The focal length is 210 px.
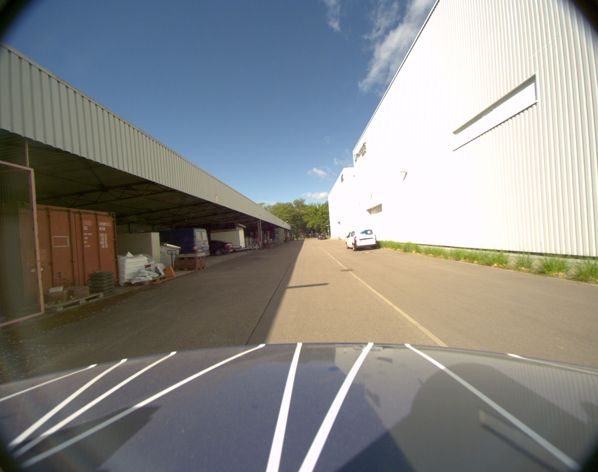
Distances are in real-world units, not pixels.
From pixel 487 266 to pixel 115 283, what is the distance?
12649 millimetres

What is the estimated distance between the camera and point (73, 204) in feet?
47.4

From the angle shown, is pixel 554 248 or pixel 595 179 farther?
pixel 554 248

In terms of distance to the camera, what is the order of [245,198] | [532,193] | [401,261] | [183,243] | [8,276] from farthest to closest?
[245,198] > [183,243] > [401,261] > [532,193] > [8,276]

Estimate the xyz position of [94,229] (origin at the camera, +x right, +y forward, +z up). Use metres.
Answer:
(-6.47, 6.60, 0.29)

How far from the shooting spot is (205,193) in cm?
1237

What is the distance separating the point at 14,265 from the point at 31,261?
26cm

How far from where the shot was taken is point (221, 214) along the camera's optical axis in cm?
2728

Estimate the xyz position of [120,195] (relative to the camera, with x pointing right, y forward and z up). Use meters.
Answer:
(-11.92, 13.93, 2.86)

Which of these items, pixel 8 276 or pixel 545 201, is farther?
pixel 545 201

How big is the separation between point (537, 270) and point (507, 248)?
4.32 meters

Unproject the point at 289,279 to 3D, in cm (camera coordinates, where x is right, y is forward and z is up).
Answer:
(-41, 799, -157)

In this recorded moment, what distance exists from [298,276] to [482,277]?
618 cm

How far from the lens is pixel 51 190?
37.2ft

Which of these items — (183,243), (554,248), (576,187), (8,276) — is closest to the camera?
(8,276)

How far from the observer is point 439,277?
23.7 feet

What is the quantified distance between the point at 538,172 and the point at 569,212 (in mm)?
1707

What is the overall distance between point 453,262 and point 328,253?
10.6 meters

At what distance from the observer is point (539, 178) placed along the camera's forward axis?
24.7ft

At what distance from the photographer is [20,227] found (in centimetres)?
488

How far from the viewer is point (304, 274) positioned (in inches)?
371

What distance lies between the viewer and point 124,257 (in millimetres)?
9596

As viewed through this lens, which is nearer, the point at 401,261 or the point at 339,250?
the point at 401,261
